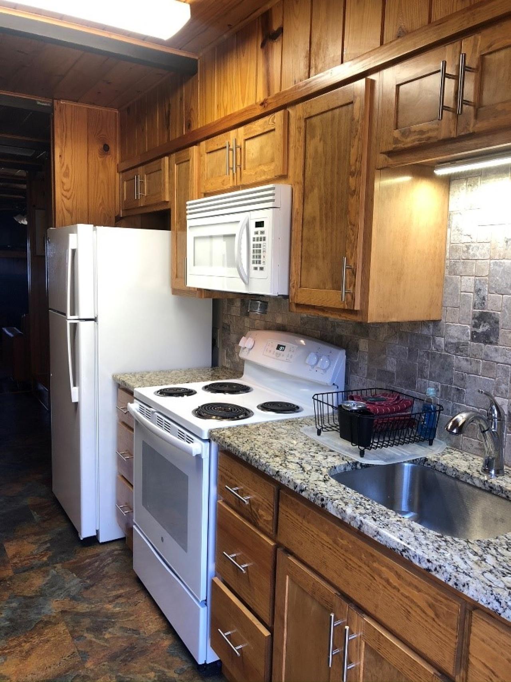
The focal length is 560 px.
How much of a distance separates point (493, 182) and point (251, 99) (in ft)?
3.61

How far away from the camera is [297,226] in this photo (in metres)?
2.01

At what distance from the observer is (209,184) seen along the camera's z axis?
2.56 m

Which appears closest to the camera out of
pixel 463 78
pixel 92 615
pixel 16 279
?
pixel 463 78

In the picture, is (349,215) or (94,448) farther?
(94,448)

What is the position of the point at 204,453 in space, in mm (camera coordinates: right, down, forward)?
(-175, 389, 1938)

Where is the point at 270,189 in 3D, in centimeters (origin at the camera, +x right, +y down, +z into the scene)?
(5, -55, 204)

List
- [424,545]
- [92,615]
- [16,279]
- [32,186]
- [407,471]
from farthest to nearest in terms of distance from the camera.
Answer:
[16,279] > [32,186] > [92,615] > [407,471] > [424,545]

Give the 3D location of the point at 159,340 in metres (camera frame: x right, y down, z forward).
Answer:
(-0.52, 0.00, 3.04)

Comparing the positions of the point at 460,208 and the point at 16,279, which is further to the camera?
the point at 16,279

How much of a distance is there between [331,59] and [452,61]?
57cm

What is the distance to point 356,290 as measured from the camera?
1739 millimetres

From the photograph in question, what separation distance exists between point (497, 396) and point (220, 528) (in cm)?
101

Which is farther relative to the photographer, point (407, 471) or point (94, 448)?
point (94, 448)

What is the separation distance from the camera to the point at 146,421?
90.9 inches

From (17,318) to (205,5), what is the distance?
8535 millimetres

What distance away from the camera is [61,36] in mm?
2471

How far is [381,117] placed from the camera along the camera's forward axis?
5.42ft

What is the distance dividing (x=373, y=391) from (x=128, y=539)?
60.2 inches

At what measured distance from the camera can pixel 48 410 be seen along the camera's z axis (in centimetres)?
557

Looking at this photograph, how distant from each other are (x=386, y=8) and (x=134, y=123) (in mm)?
2127

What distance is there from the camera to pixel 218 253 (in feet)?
7.94

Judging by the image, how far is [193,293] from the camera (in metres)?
2.82
